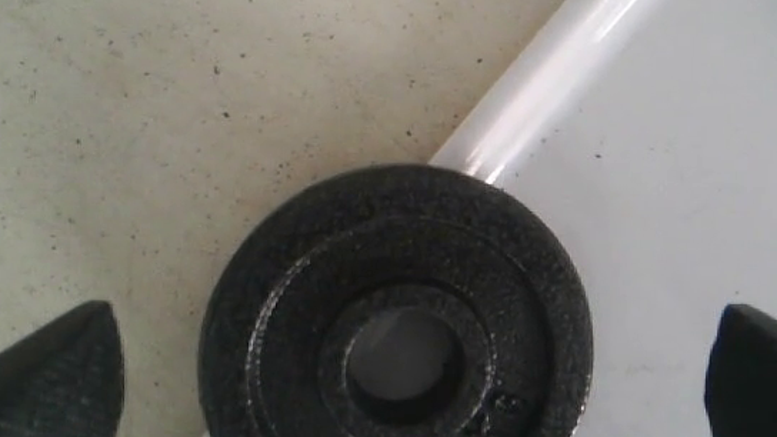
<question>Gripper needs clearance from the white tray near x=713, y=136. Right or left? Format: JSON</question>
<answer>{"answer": "left"}</answer>
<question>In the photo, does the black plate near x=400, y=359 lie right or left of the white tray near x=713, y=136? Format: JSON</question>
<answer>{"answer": "left"}</answer>
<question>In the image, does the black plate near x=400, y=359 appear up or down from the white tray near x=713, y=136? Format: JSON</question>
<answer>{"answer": "down"}</answer>
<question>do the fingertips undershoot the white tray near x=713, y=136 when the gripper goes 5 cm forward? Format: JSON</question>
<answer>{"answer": true}</answer>
